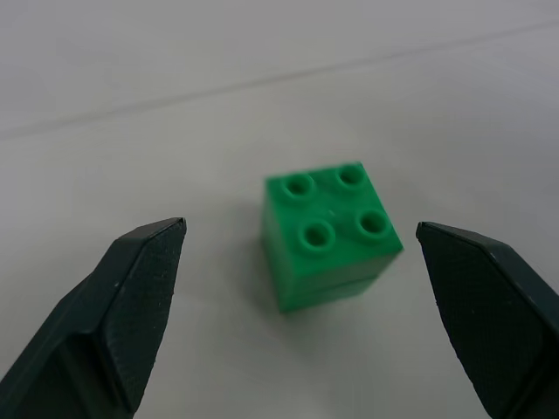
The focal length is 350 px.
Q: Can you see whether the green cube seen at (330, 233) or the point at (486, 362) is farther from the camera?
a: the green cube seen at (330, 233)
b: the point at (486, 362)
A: a
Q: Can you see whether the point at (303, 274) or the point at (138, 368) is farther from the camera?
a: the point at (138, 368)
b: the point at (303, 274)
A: b
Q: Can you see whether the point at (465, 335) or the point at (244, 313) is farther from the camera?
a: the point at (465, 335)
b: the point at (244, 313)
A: b
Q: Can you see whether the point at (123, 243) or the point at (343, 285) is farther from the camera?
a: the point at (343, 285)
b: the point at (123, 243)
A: a
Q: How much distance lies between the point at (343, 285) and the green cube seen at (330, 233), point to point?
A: 2.1 centimetres.
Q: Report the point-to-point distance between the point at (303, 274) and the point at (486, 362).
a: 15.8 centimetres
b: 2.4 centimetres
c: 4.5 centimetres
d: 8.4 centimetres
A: c
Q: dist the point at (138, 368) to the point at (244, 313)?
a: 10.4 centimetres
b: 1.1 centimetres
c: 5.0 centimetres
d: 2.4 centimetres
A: c
